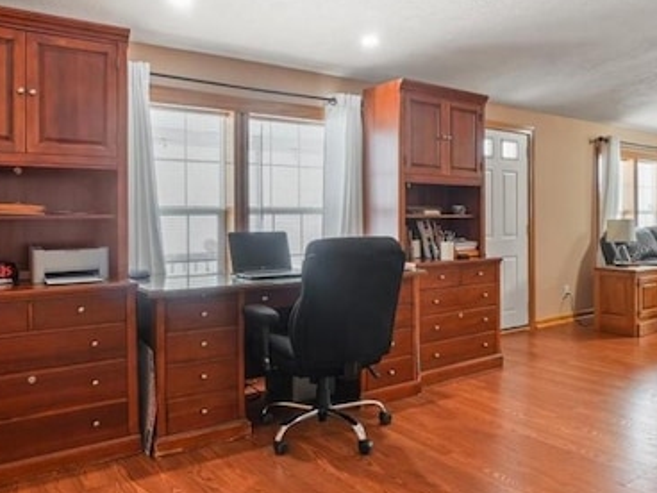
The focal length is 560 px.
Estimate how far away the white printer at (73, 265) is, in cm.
281.2
